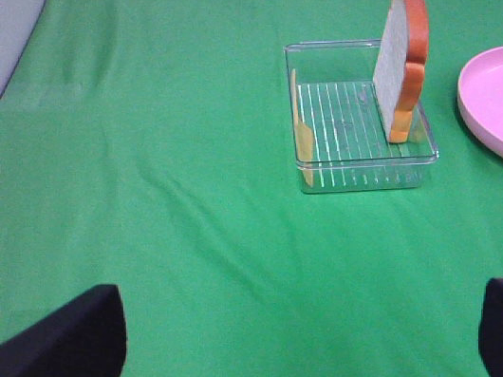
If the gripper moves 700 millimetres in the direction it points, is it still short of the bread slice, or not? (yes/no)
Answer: No
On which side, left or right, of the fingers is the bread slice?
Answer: Right
